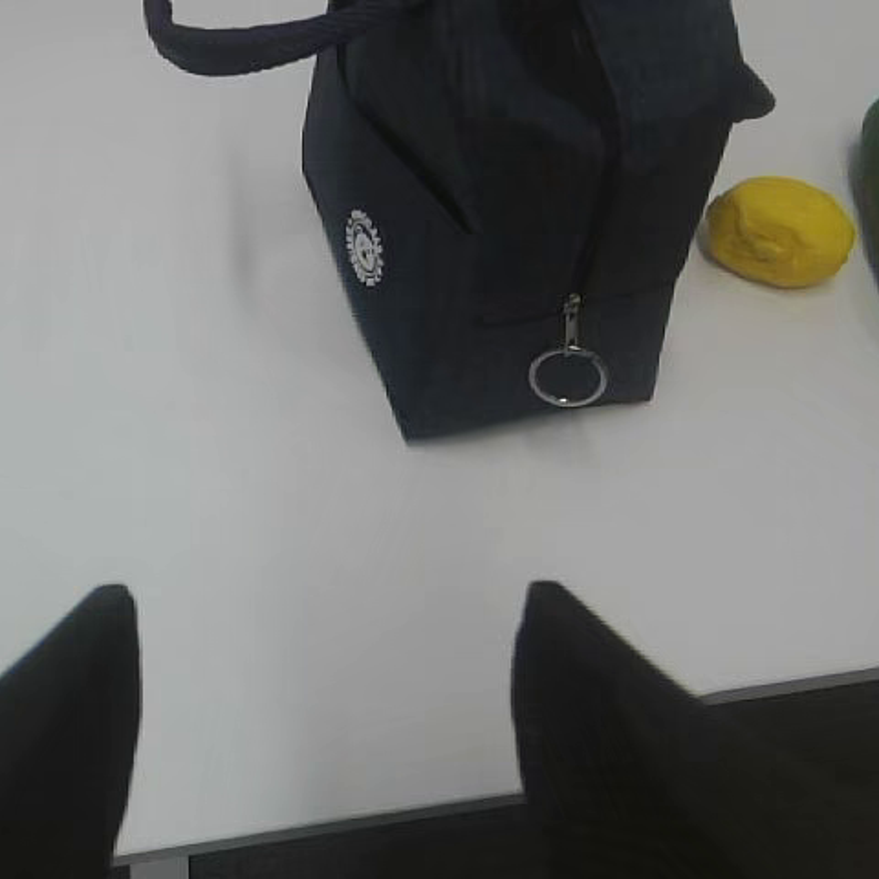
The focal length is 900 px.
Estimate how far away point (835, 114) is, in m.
0.551
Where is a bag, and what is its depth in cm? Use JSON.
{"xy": [513, 156], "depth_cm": 30.5}
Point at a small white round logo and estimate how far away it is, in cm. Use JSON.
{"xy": [367, 255], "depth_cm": 41.4}
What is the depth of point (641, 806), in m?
0.076
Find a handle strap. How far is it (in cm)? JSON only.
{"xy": [200, 50], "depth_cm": 33.0}
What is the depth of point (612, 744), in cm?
8.3
